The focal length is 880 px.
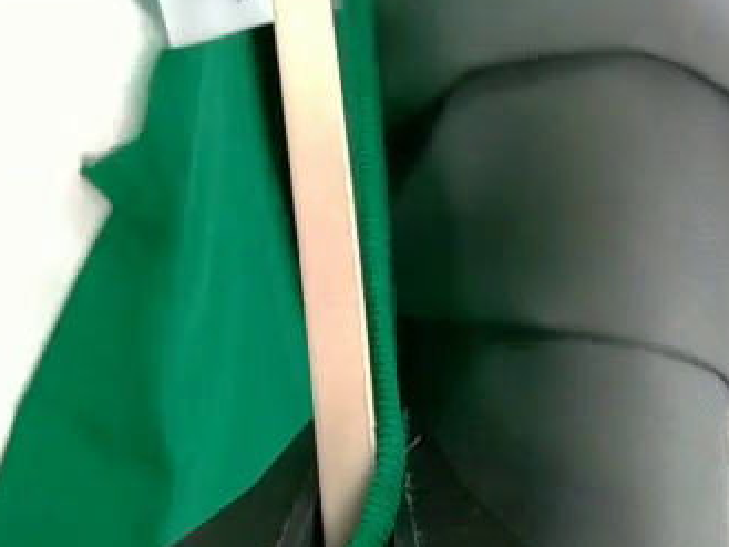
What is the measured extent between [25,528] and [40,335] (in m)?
0.13

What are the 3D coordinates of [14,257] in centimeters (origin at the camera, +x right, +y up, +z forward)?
(-24.9, 1.1, 63.5)

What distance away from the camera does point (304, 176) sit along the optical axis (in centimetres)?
10.5

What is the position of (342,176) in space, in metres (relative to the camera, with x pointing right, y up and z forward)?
(-0.002, 0.011, 0.103)

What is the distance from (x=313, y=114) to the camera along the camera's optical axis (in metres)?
0.10

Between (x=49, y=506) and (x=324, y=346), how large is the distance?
0.50m

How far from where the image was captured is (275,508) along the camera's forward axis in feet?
0.32

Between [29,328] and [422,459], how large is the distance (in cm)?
54.7

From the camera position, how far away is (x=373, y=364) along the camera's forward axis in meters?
0.11

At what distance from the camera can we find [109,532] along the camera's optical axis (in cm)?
53.0

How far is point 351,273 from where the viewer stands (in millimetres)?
102

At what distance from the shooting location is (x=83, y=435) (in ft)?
1.80

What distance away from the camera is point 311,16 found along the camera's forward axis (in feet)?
0.35

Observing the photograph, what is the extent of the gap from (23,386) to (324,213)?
536mm

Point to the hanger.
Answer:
[313, 156]
